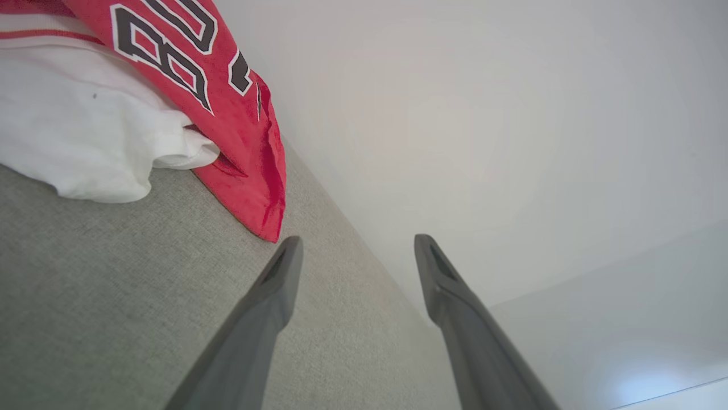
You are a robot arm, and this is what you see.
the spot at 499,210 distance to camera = 26.0 inches.
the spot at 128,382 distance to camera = 5.1 inches.
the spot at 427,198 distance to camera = 25.5 inches.
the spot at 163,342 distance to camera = 5.9 inches.
